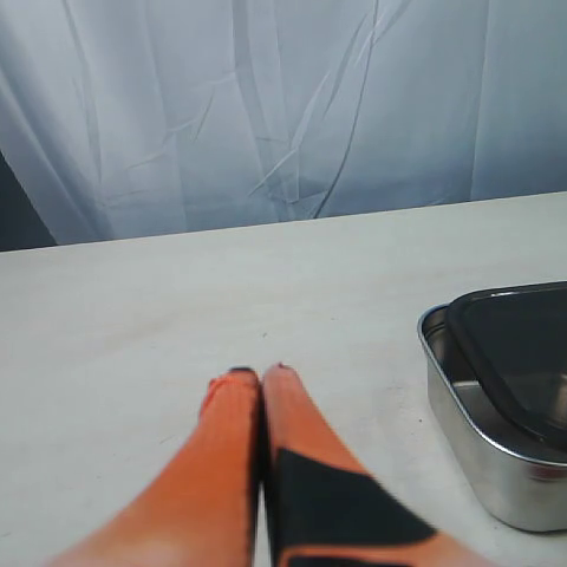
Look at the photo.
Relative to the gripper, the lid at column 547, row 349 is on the right.
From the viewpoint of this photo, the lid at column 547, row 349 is 15 inches away.
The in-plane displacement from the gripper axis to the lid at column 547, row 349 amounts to 7 inches right and 5 inches down.
